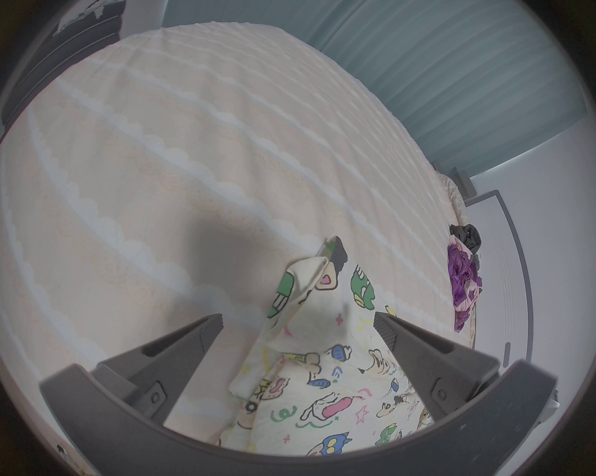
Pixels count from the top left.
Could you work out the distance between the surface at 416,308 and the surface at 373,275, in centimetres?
14.3 centimetres.
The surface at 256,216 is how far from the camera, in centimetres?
12.8 centimetres.
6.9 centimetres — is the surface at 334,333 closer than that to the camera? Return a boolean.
False
